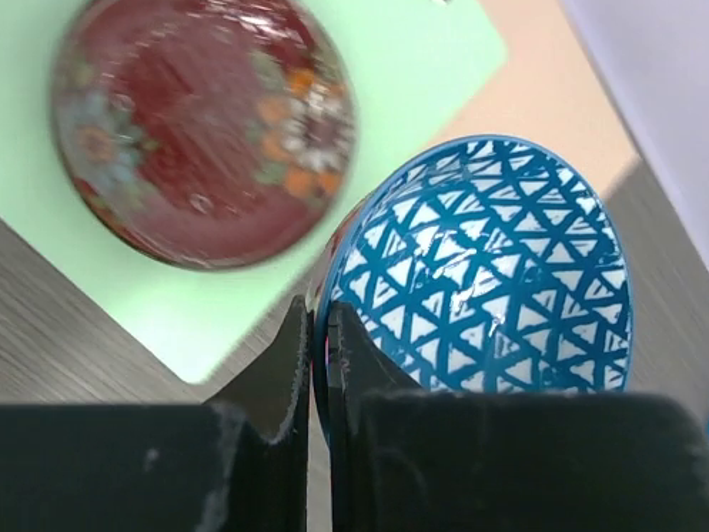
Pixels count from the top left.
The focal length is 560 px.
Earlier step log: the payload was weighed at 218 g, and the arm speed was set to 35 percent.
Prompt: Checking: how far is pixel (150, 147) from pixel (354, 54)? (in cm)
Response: 14.0

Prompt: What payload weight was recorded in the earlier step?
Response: 218 g

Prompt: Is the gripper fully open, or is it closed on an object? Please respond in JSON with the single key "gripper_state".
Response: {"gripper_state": "closed on an object"}

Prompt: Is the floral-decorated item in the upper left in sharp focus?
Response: No, the floral-decorated item appears somewhat blurred.

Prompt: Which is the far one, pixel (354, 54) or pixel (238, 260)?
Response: pixel (354, 54)

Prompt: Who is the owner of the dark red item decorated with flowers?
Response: Cannot be determined from the photo.

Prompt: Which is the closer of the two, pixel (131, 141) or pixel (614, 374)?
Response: pixel (614, 374)

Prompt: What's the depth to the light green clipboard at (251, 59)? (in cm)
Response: 29.8

